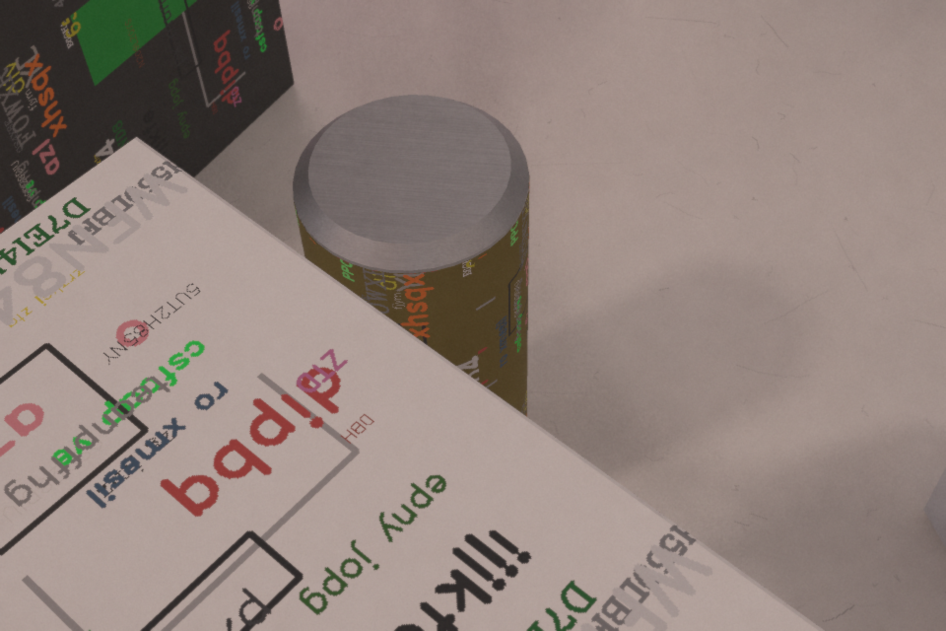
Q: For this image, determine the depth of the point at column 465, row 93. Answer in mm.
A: 493mm
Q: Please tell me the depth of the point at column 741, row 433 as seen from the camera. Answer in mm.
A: 401mm
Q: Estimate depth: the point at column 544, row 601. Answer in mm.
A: 136mm
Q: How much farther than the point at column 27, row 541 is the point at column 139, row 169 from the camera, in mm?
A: 33mm
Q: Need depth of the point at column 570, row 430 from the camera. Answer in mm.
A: 403mm
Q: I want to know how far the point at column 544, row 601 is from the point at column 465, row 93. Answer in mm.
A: 375mm
